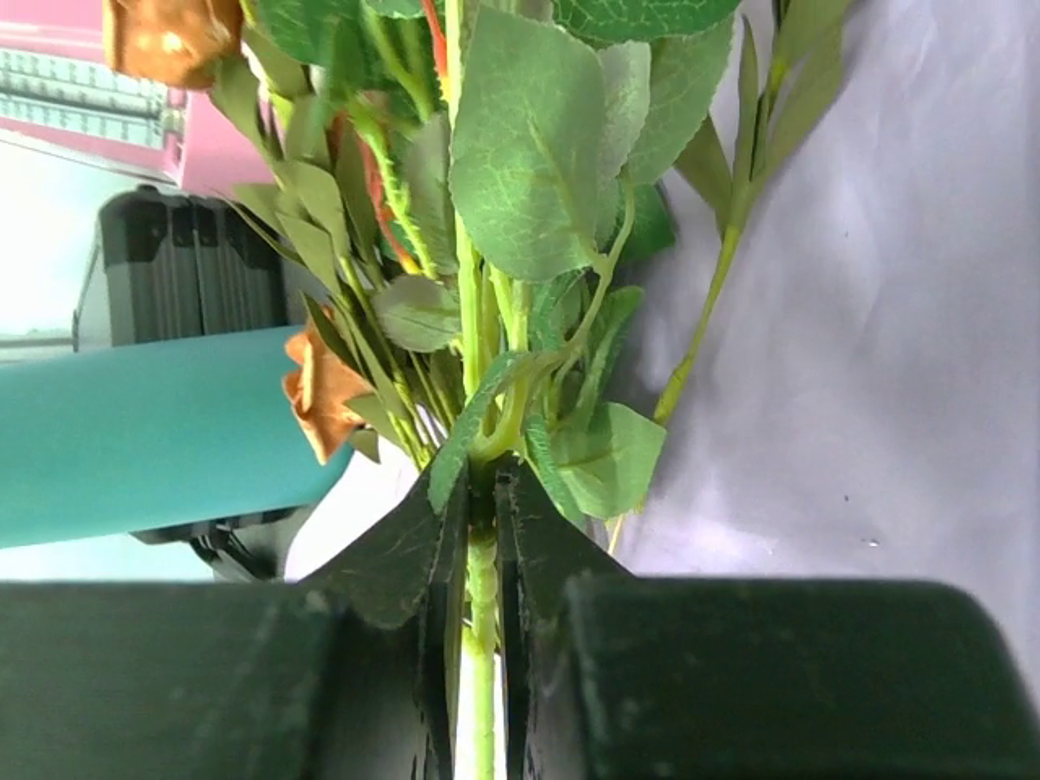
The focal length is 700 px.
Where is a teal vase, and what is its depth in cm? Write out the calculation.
Pixel: (121, 439)
Edges: (65, 357), (91, 535)
Size in the image = √((91 − 65)² + (535 − 357)²) = 180 px
Real size ≈ 8.1 cm
Distance from the camera = focal length × real size / size in the image = 700 × 8.1 / 180 = 31.5 cm
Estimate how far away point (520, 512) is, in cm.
10.9
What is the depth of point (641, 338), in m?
0.20
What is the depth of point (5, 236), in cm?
60.1
